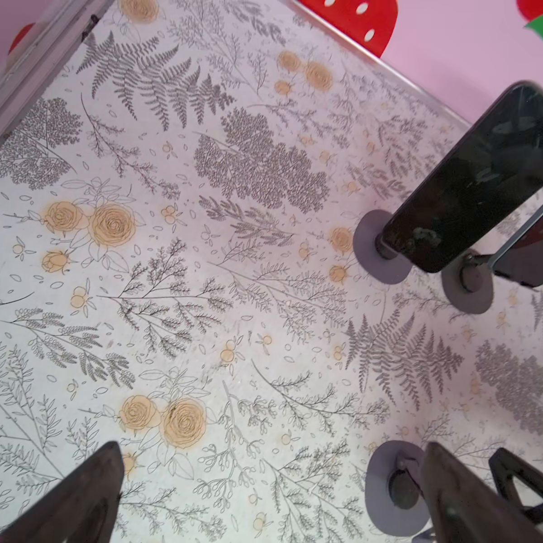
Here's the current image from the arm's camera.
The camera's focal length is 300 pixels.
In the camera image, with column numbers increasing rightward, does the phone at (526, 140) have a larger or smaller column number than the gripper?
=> Larger
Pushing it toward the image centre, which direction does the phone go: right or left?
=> Left
